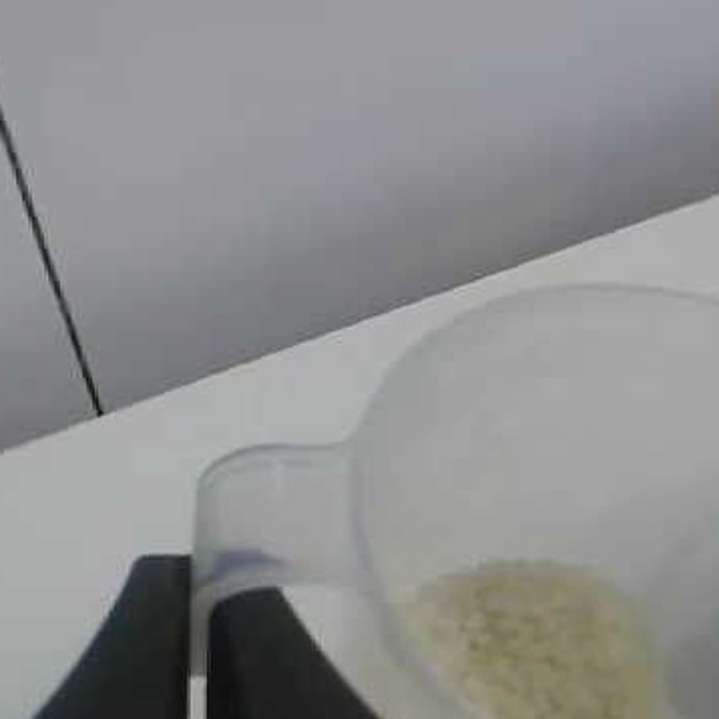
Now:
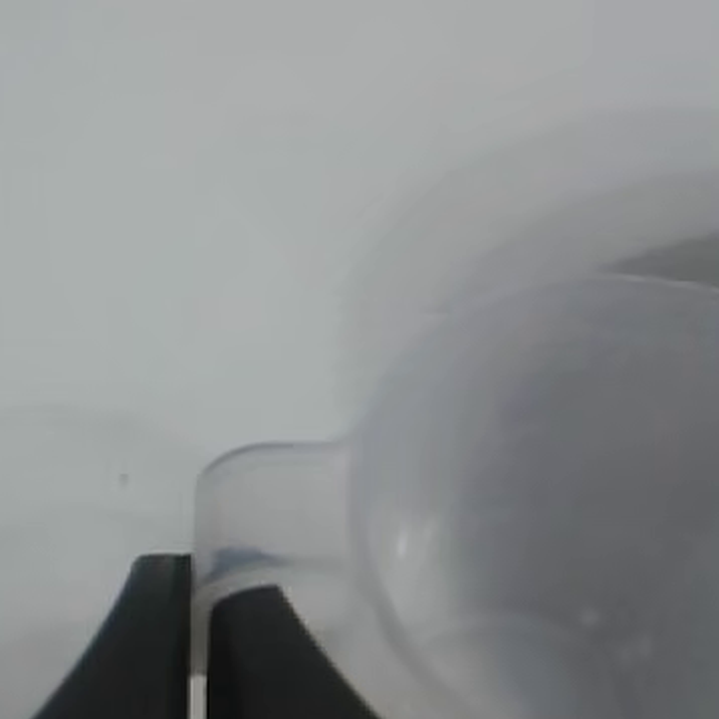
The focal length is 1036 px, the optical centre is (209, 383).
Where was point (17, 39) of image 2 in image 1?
[141, 525]
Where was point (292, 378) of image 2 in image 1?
out of view
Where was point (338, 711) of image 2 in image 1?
on the gripper
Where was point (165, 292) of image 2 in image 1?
out of view
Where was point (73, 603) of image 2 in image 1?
out of view
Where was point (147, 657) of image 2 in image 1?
on the gripper
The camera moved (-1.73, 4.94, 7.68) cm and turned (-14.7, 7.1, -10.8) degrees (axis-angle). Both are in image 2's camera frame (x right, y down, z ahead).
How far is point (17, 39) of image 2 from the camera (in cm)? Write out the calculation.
In image 1: (141, 525)
Lens distortion: small
Without the rotation = (141, 525) rotated by (14.7, -7.1, 10.8) degrees = (10, 231)
Parallax in y = 231 - 39 = 192 px
Pixels from centre = 231 - 383 = -152 px
Depth = (focal length · move down - pixels from centre · move ahead) / parallax = (1036 · 4.94 - (-152) · 7.68) / 192 = (5117.84 - (-1167.36)) / 192 = 6285.2 / 192 = 32.7 cm
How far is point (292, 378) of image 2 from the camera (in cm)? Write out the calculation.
In image 1: out of view, so can't triangulate
Depth by eye ≈ 23.7 cm
